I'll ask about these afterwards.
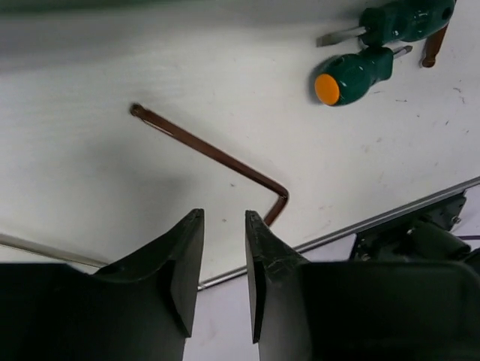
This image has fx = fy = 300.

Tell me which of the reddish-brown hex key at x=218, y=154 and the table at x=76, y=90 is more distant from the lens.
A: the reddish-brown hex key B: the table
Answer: A: the reddish-brown hex key
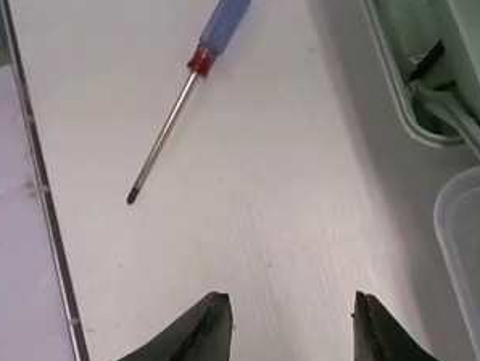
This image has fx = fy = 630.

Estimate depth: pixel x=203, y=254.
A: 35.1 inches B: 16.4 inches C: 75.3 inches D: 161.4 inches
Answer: B: 16.4 inches
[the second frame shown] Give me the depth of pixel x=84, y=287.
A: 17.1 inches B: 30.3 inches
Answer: A: 17.1 inches
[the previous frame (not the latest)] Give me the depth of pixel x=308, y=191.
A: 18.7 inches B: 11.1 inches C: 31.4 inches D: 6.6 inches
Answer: B: 11.1 inches
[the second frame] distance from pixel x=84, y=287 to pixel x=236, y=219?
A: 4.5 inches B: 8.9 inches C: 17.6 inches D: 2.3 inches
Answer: A: 4.5 inches
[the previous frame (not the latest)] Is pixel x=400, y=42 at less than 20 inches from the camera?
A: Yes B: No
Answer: A: Yes
